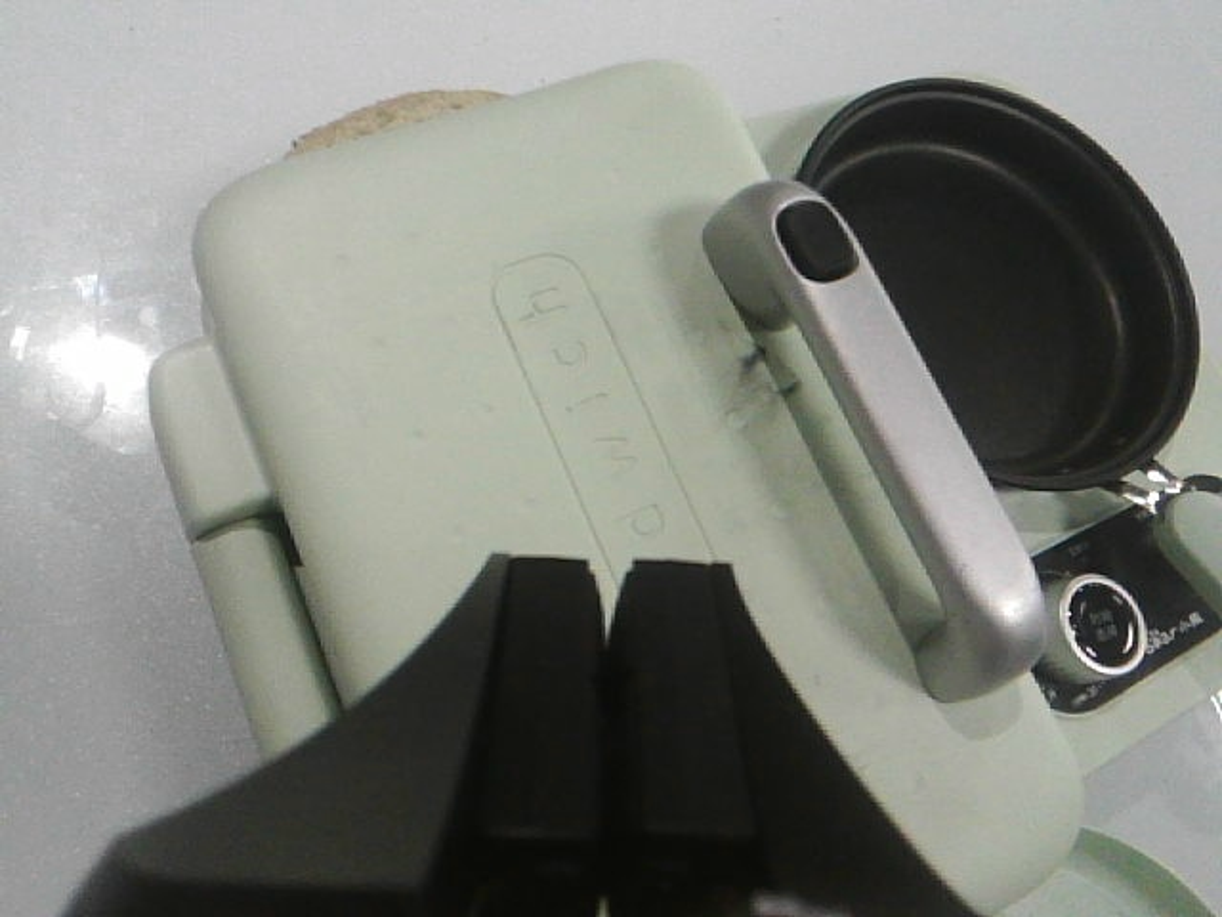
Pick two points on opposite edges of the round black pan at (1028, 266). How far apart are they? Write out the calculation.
True size ≈ 16.6 cm
Opposite edges: (905, 82), (1147, 460)
Apparent size = sqrt((1147 - 905)^2 + (460 - 82)^2) = 449 px
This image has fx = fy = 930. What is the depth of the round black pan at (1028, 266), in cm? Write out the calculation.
Distance from the camera = focal length * true size / apparent size = 930 * 16.6 / 449 = 34.4 cm
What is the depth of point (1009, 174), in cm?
38.6
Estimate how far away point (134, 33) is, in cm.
37.3
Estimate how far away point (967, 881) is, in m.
0.230
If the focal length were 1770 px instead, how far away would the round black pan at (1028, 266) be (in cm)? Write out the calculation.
Distance from the camera = focal length * true size / apparent size = 1770 * 16.6 / 449 = 65.4 cm
